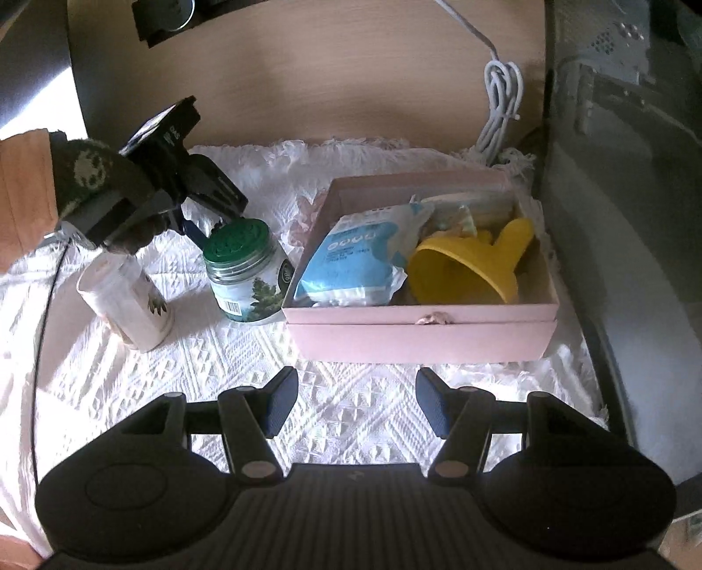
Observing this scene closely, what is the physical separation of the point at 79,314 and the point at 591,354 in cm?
56.4

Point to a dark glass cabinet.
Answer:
(614, 220)

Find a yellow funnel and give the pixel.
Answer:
(465,272)

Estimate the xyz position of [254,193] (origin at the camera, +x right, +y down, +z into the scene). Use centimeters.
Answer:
(-13.4, -13.9, 39.3)

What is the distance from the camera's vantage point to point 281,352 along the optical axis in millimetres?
270

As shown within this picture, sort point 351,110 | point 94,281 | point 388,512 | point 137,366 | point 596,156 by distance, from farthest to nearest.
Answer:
point 351,110
point 137,366
point 94,281
point 596,156
point 388,512

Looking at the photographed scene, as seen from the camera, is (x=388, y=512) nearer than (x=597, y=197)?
Yes

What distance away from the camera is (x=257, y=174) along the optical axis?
39.0cm

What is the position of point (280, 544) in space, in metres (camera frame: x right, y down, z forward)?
(-0.012, 0.037, 0.038)

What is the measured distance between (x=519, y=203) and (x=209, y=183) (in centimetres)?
29.8

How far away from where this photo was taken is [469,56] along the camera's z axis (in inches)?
11.33

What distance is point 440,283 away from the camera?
23.3cm

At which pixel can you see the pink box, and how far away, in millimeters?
(422, 333), 217 millimeters

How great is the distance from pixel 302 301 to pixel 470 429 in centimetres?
17.8

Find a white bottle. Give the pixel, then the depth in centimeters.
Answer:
(127,302), 25.8 centimeters

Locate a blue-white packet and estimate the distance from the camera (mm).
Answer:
[356,255], 218 mm

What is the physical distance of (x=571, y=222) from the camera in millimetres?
254

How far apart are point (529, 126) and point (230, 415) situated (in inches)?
16.50

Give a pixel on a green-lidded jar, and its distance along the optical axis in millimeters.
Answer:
(244, 272), 259 millimeters

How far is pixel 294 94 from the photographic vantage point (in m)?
0.35

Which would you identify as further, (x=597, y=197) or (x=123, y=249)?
(x=123, y=249)

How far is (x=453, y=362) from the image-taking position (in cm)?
23.7

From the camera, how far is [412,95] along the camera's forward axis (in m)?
0.34
